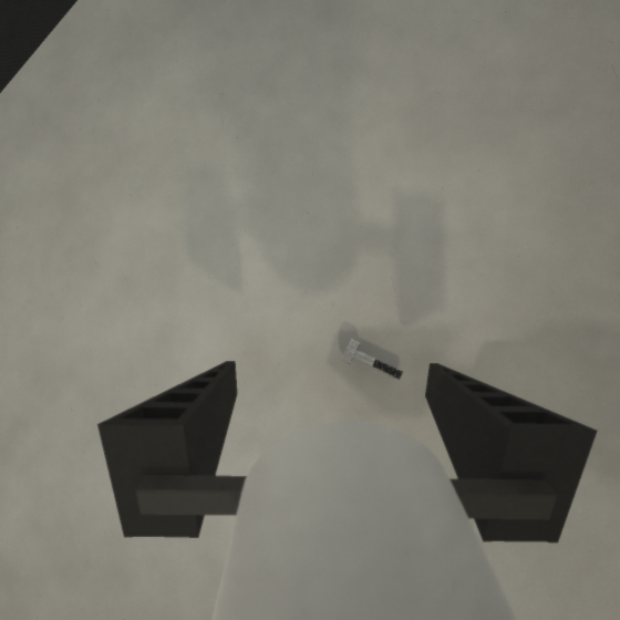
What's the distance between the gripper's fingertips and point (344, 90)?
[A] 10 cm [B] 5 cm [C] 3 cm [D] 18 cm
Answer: D
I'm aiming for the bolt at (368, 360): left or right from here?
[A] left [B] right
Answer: B
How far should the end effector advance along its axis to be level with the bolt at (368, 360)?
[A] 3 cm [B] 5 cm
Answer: A
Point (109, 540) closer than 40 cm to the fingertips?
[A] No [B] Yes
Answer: B
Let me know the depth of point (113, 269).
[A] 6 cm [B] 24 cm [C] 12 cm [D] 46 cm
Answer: B
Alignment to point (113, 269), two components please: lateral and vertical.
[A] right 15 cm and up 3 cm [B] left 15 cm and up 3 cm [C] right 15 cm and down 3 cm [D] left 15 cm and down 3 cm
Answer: B
